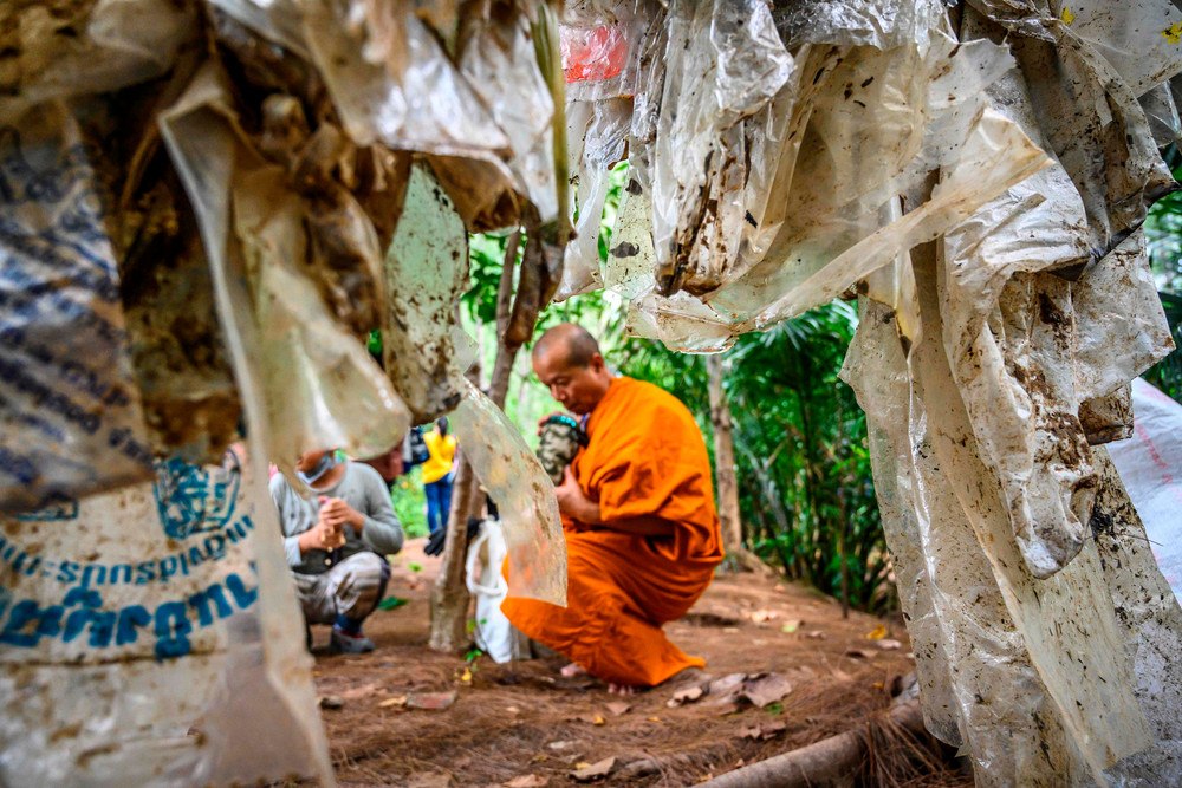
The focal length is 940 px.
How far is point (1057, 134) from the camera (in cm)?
129.7
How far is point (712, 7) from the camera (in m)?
1.14
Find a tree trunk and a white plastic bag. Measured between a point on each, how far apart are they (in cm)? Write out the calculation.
Tree trunk: pixel (466, 476), depth ≈ 240.2 cm
White plastic bag: pixel (493, 596), depth ≈ 246.0 cm
Difference in the image plane ≈ 32.3 cm
Depth difference = 246.0 − 240.2 = 5.8 cm
Total distance = √(difference in the image plane² + depth difference²) = √(32.3² + 5.8²) = 32.8 cm
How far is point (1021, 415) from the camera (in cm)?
117.4
